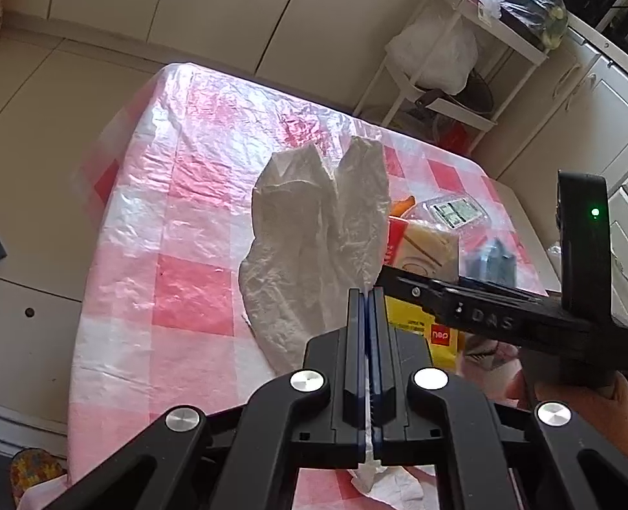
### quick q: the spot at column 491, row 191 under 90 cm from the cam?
Yes.

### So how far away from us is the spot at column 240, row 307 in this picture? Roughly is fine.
28 cm.

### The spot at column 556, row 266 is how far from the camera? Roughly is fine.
88 cm.

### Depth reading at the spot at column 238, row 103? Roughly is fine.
42 cm.

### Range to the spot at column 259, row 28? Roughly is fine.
104 cm.

